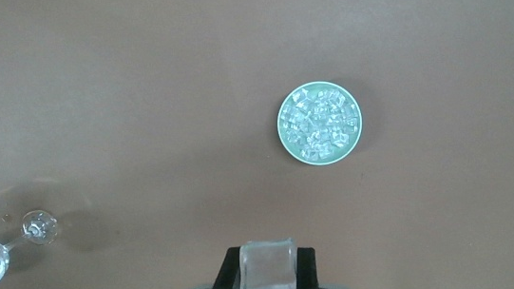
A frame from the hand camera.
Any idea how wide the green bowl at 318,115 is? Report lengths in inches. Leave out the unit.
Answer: 5.3
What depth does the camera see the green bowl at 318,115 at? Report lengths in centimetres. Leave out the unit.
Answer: 60.1
